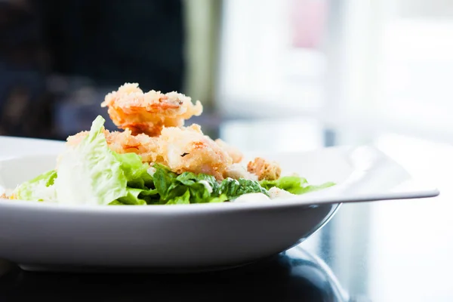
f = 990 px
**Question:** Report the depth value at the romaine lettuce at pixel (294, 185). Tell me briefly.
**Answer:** The romaine lettuce at pixel (294, 185) sits 0.550m from the camera.

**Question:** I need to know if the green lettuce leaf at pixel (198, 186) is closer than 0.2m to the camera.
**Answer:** No.

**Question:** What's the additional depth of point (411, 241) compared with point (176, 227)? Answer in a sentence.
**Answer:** Subtracting the depth of point (176, 227) from that of point (411, 241) gives 0.106m.

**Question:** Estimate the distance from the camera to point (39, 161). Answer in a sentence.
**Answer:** Seen from the camera, point (39, 161) lies at a depth of 0.589m.

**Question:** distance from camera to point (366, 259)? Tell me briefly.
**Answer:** The distance from the camera to point (366, 259) is 0.474m.

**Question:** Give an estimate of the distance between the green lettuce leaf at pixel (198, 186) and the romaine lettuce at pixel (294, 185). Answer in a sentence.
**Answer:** The distance separating the green lettuce leaf at pixel (198, 186) and the romaine lettuce at pixel (294, 185) is roughly 0.095m.

